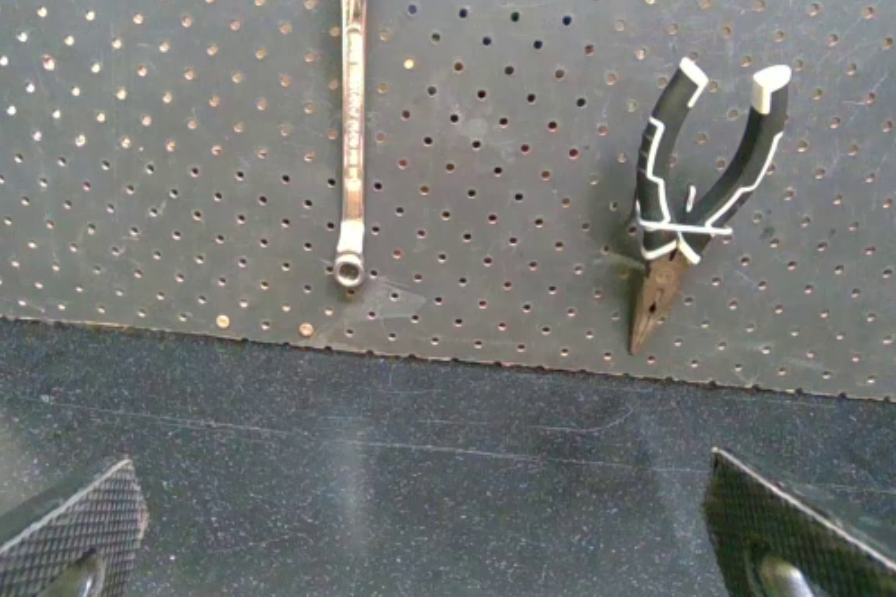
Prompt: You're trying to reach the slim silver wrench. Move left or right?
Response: I'd say left.

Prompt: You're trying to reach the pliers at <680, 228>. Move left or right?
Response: I'd say right.

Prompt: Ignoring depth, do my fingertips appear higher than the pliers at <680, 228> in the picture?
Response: No.

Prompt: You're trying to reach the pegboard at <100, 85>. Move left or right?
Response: I'd say left.

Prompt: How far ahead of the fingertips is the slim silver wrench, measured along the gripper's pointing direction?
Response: About 237 millimeters, forward only.

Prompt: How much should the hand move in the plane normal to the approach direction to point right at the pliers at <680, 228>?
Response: The gripper should go 119 millimeters right and 32 millimeters down.

